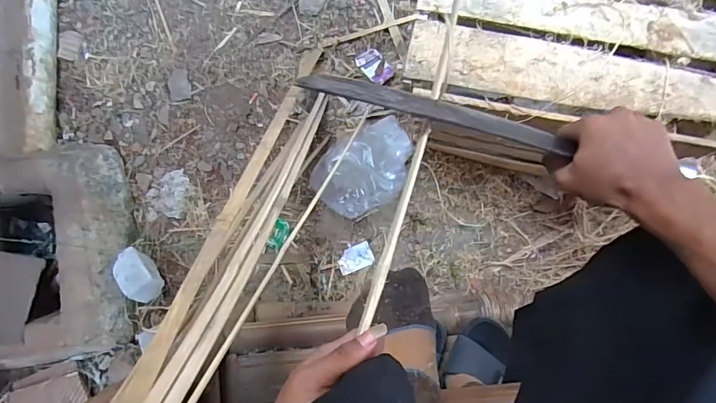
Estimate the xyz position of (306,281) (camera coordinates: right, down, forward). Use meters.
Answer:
(-0.129, 0.200, 1.121)

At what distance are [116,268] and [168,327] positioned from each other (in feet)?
2.206

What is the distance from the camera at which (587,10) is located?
0.716 meters

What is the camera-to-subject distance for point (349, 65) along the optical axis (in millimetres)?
1182

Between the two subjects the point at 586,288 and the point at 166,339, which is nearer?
the point at 586,288

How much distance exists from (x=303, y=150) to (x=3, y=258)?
2.837 ft

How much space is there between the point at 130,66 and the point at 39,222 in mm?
528

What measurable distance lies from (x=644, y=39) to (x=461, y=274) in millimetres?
620

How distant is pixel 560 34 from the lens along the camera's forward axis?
714mm

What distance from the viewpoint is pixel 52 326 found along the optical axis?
113.8 cm

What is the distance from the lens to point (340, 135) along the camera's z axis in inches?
45.46

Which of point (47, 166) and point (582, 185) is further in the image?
point (47, 166)

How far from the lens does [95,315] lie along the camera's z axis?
1.103 m

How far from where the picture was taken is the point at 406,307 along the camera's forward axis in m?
0.464

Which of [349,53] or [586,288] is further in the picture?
[349,53]

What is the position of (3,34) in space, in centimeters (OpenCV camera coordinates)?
(-96.8, -45.5, 122.0)

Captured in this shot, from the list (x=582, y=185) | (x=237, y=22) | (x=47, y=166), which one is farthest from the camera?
(x=237, y=22)

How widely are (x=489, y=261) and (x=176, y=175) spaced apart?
2.821ft

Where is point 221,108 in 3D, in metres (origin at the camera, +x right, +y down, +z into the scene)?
(-0.376, -0.256, 1.230)

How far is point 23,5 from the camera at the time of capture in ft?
4.158

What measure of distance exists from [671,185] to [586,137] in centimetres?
7.6

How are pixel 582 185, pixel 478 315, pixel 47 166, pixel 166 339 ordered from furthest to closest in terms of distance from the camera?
pixel 47 166, pixel 478 315, pixel 166 339, pixel 582 185

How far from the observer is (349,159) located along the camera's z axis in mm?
1041
